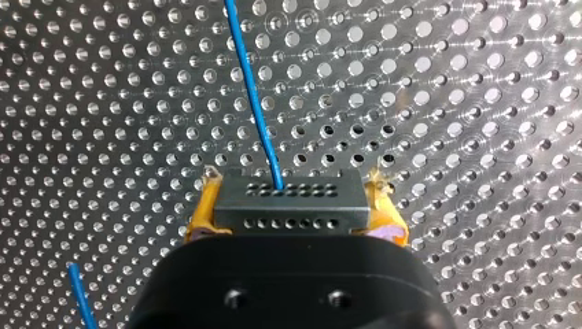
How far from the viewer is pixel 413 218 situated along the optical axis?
27.7 cm

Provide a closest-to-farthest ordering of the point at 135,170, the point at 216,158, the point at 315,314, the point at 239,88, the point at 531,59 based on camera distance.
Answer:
the point at 315,314 → the point at 531,59 → the point at 239,88 → the point at 216,158 → the point at 135,170

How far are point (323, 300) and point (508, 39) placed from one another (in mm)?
219

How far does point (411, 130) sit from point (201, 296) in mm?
213

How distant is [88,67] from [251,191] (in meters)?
0.236

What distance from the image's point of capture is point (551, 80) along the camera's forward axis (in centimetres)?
23.2

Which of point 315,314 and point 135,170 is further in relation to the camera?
point 135,170

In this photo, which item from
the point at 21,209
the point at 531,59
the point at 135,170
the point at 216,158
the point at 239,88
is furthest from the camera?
the point at 21,209

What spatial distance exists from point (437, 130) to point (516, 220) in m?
0.076

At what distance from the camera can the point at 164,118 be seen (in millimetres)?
300

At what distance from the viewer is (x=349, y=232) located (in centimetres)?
12.4

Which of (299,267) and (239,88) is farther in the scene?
(239,88)

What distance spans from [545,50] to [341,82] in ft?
0.376

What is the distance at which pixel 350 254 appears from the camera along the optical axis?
0.269ft

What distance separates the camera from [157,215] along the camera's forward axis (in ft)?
1.084

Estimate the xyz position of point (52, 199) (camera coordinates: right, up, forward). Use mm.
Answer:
(-203, -26, 353)

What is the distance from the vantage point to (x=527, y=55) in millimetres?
231

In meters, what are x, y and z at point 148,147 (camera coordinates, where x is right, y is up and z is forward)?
(-0.107, 0.016, 0.311)

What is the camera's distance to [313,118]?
0.275 metres

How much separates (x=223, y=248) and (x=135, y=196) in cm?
26.9

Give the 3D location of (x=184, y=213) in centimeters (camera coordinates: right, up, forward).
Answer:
(-8.3, -3.5, 32.3)

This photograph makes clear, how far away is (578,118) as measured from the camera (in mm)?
234
